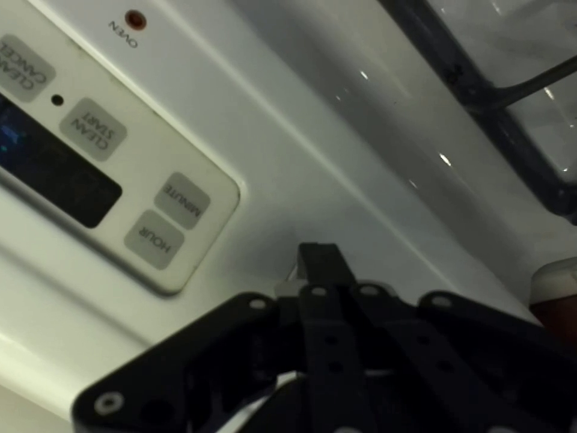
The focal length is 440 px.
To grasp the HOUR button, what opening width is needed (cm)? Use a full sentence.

In reality, the HOUR button is 1.8 cm wide.

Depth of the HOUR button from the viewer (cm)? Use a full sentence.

The HOUR button sits 15.9 cm from the camera.

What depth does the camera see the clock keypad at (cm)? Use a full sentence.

The range from the camera to the clock keypad is 16.5 cm.

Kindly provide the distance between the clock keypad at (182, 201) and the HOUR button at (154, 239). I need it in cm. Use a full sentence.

Taking depth into account, the clock keypad and the HOUR button are 1.8 cm apart.

